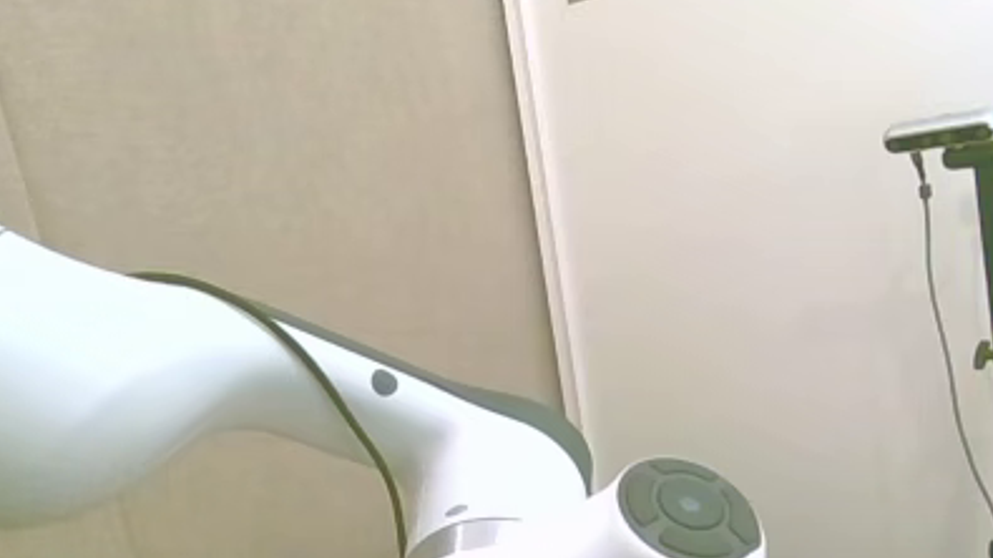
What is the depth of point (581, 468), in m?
0.54
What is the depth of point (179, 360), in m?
0.39
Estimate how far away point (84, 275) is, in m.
0.38
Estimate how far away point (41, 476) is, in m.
0.35
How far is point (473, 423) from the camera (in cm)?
51.9
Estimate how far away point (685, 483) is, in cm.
45.9
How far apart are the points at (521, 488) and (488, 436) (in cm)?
4.1
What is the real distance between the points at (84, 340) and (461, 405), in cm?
19.7
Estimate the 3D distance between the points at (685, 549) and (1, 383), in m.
0.27
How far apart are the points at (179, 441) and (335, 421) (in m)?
0.10
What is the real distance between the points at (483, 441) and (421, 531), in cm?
5.8
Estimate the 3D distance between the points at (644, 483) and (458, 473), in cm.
10.6
